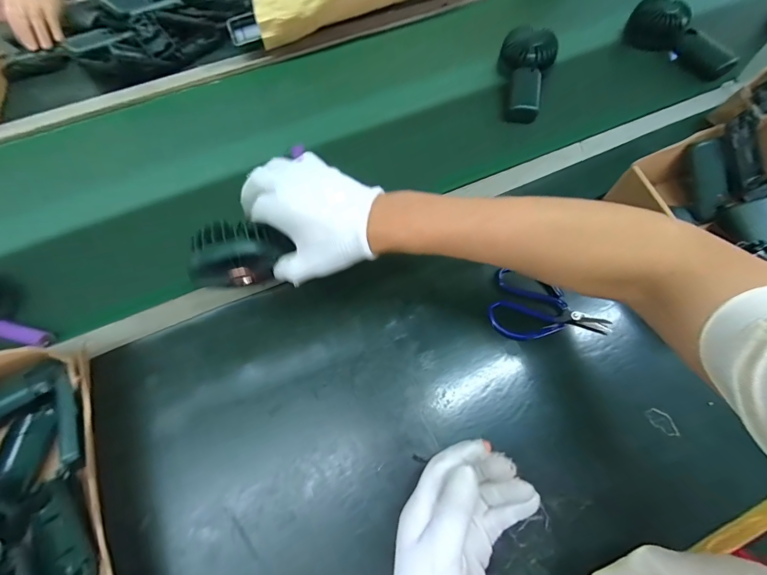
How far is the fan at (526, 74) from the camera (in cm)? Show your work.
Opposite edges: (537, 28), (508, 121)
Physical span across the view ≈ 14.8 cm
Apparent span = √((537 − 508)² + (121 − 28)²) = 97 px
Focal length ≈ 340 px
Distance from the camera = focal length × physical span / apparent span = 340 × 14.8 / 97 = 51.9 cm
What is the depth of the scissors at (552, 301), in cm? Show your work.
Opposite edges: (494, 279), (612, 324)
Physical span across the view ≈ 14.0 cm
Apparent span = √((612 − 494)² + (324 − 279)²) = 126 px
Distance from the camera = focal length × physical span / apparent span = 340 × 14.0 / 126 = 37.8 cm
